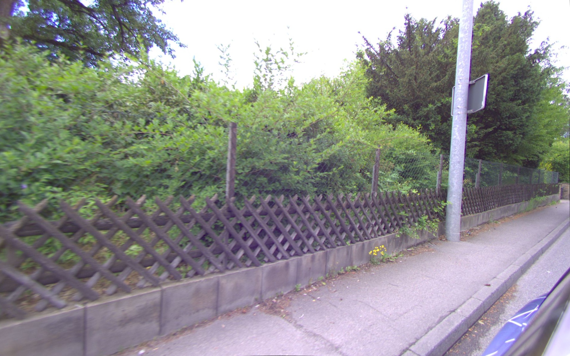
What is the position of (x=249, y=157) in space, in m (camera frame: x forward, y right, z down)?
(3.39, -0.36, -0.18)

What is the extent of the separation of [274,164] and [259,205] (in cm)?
52

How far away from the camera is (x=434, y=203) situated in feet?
18.8

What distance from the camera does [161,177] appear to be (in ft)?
12.5

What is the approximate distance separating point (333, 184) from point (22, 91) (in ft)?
13.3

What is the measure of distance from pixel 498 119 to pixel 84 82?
10.8 metres

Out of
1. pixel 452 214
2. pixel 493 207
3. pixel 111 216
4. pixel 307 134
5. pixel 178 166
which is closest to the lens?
pixel 111 216

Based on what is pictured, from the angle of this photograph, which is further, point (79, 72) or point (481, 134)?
point (481, 134)

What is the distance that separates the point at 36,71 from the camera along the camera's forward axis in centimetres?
307

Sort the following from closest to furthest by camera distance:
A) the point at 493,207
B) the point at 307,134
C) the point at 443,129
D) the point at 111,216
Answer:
the point at 111,216
the point at 307,134
the point at 443,129
the point at 493,207

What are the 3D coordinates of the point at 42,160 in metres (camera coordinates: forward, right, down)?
(2.27, -1.84, -0.11)

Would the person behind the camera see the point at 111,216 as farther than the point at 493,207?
No

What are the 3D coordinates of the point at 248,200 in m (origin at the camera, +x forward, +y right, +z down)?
(3.32, -0.37, 0.28)

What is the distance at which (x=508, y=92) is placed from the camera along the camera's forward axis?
8284mm

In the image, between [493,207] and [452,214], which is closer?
[452,214]

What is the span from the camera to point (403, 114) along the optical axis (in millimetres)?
8267

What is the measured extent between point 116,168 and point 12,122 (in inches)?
36.3

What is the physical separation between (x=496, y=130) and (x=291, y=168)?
31.5 ft

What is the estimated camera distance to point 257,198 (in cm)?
335

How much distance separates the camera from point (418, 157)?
22.3 feet

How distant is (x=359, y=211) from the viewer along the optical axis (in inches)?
191

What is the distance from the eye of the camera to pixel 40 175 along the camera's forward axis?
8.09 ft

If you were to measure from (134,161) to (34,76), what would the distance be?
158 centimetres
